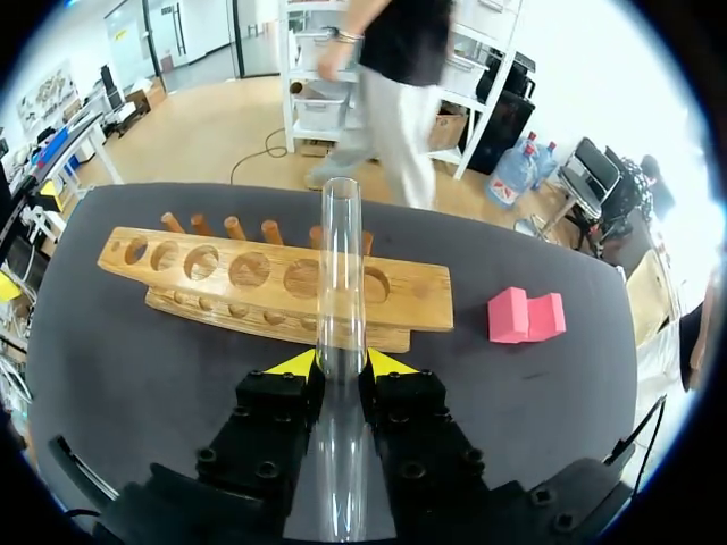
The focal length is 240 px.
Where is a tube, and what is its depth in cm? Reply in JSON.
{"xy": [342, 434], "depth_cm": 8.4}
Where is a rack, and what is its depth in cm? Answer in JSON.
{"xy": [458, 158], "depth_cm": 134.2}
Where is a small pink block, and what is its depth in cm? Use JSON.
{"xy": [508, 326], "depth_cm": 16.9}
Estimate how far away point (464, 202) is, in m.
1.351
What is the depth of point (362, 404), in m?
0.090
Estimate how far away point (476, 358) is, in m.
0.183
